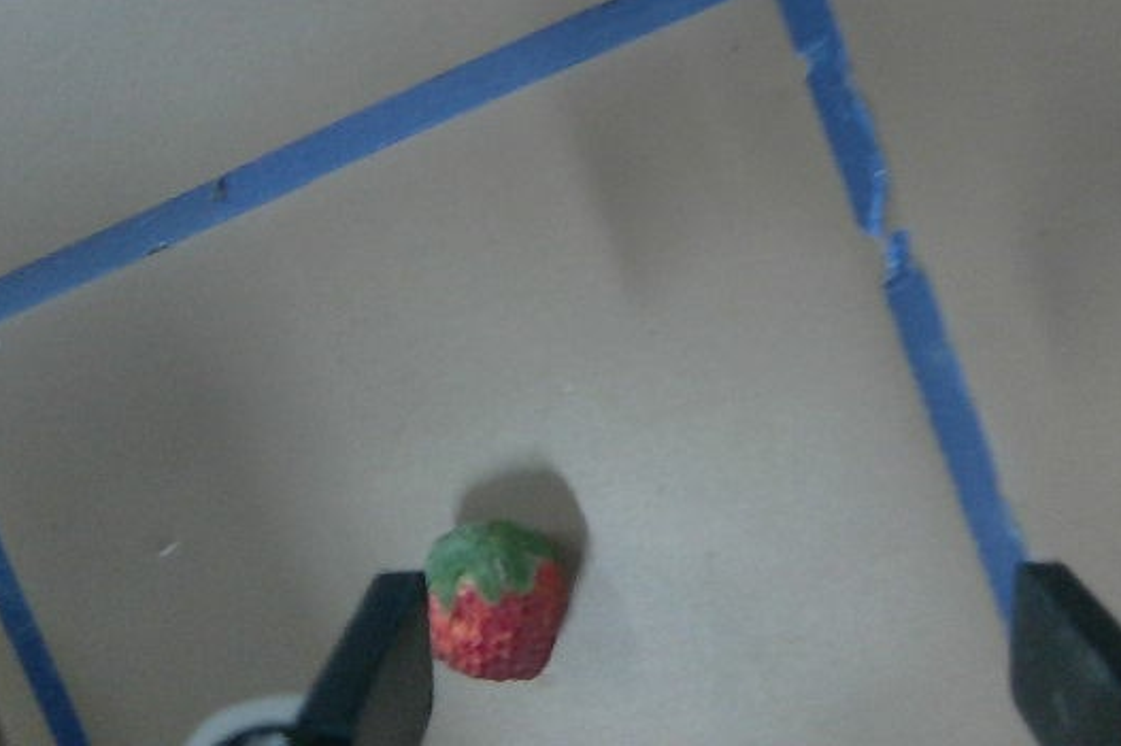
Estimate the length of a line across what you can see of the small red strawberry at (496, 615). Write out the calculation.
Real size ~ 3.3 cm
Edges: (496, 521), (496, 679)
Apparent size = 679 - 521 = 158 px
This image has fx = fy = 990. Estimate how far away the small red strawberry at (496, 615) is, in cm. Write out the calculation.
Depth = focal length * real size / apparent size = 990 * 3.3 / 158 = 20.7 cm
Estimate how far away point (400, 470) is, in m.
0.229
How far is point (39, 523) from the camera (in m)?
0.247
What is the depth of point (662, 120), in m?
0.210
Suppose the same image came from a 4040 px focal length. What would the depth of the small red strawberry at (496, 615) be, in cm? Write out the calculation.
Depth = focal length * real size / apparent size = 4040 * 3.3 / 158 = 84.4 cm
